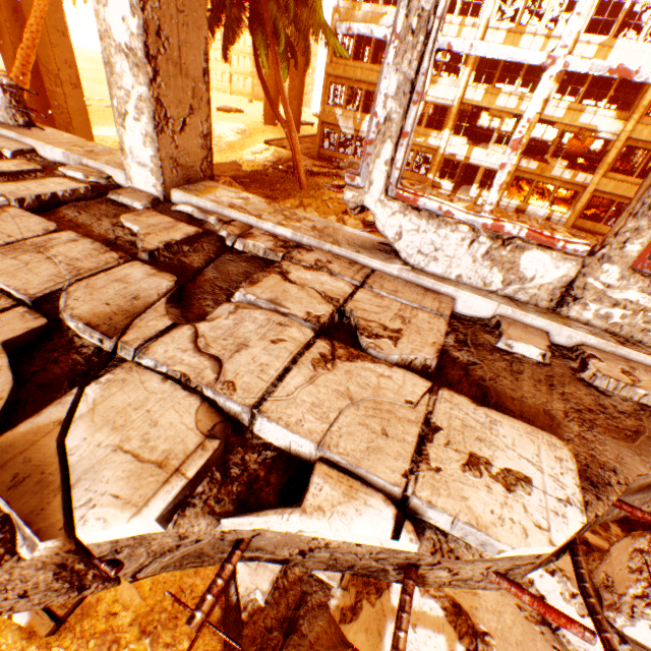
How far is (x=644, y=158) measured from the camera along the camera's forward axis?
19750 millimetres

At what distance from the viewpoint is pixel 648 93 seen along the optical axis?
18250 mm

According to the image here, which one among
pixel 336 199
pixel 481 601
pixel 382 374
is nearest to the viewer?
pixel 382 374

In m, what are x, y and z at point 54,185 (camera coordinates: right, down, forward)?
(-2.02, -1.04, 2.42)

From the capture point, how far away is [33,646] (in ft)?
9.20

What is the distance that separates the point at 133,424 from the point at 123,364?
0.97 ft

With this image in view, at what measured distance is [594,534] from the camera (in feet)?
13.4

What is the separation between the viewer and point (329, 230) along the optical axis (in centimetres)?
245

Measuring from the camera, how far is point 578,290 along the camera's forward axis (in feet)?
6.16

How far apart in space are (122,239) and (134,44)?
1.22 meters

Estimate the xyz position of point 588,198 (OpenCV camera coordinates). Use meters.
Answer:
(17.58, -8.47, 21.77)

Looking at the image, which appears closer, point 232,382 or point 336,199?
point 232,382

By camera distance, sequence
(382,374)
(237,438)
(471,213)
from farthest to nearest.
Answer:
(471,213), (382,374), (237,438)

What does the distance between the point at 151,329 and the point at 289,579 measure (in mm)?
3157

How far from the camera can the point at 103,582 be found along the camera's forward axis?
955 mm

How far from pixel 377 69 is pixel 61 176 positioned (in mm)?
27191

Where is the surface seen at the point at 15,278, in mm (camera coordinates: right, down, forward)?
(-1437, -219, 1510)

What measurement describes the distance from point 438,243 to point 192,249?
157 cm

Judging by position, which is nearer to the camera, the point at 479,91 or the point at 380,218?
the point at 380,218

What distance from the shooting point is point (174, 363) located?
49.3 inches

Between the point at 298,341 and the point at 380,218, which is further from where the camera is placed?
the point at 380,218

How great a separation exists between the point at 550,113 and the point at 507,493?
27363 mm

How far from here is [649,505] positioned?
4.88 feet
